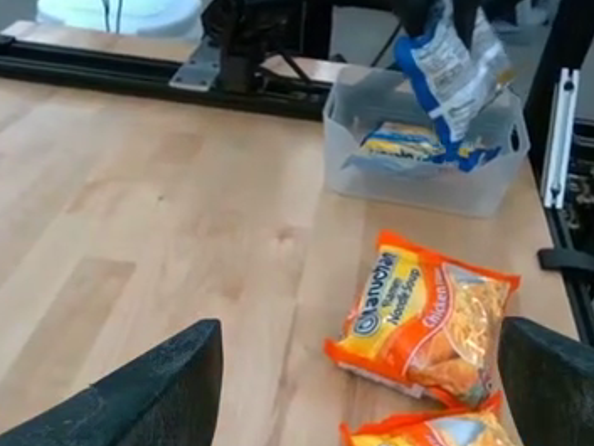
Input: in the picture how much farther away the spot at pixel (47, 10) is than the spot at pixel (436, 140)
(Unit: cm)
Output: About 91.8 centimetres.
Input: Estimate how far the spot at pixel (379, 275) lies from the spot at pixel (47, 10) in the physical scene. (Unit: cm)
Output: About 138.0 centimetres.
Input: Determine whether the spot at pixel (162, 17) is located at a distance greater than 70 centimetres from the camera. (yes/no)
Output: Yes.
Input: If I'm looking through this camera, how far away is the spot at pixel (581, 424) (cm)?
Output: About 7.7 centimetres.
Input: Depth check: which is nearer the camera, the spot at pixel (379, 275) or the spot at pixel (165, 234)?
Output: The spot at pixel (379, 275).
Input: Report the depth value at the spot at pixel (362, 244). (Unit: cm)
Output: About 50.4 centimetres.
